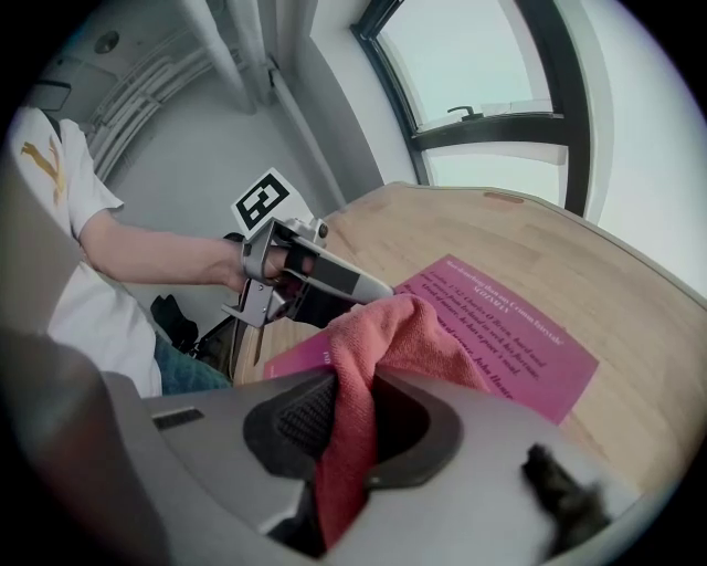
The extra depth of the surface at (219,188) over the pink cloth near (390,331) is 1.368m.
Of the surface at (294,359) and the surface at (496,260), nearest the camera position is the surface at (294,359).
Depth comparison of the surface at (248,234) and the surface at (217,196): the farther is the surface at (217,196).
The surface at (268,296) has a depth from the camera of 0.154m.
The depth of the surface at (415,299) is 0.118m.
